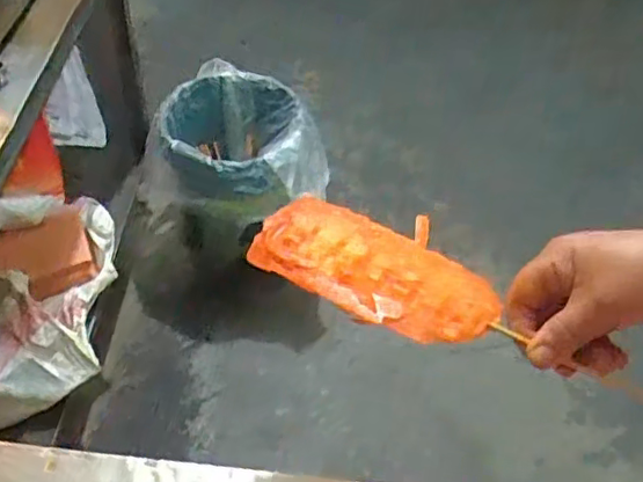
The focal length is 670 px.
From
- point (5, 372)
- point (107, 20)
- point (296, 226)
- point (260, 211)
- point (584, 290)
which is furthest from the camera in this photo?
point (260, 211)

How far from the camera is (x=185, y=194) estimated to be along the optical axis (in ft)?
4.567

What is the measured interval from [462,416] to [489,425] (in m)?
0.055

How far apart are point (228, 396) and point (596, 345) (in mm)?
1078

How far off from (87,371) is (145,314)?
432mm

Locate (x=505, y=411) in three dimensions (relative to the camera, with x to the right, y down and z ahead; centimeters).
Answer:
(37.0, 34.4, 140.7)

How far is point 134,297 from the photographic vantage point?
5.052 feet

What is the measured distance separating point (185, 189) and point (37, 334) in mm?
442

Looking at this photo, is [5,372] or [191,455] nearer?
[5,372]

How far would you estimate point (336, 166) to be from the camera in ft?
6.537

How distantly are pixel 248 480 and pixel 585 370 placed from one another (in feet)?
0.888

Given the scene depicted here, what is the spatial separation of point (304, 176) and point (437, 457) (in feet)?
2.122

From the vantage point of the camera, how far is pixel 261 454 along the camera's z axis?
1.448 m

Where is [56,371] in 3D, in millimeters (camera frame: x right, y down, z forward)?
(-442, 217, 1094)

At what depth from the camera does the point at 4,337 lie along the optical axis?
3.491ft

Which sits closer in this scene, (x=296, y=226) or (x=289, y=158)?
(x=296, y=226)

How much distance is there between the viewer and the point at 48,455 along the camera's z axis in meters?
0.544

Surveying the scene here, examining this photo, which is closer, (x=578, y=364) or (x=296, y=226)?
(x=578, y=364)

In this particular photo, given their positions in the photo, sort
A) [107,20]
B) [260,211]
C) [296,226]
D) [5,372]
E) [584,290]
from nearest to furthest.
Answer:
1. [584,290]
2. [296,226]
3. [5,372]
4. [107,20]
5. [260,211]

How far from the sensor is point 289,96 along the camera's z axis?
1.465 metres

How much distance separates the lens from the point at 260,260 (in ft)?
1.558

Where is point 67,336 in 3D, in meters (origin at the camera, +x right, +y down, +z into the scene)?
(-0.424, 0.160, 1.096)

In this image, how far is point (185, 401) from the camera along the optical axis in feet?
4.598
